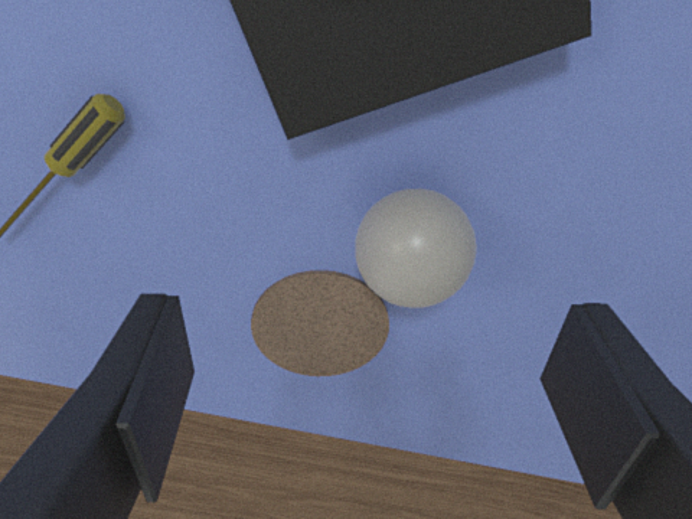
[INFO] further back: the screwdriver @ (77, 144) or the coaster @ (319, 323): The coaster.
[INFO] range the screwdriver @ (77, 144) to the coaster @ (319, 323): 18.6 cm.
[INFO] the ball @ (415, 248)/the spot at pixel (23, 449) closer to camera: The ball @ (415, 248).
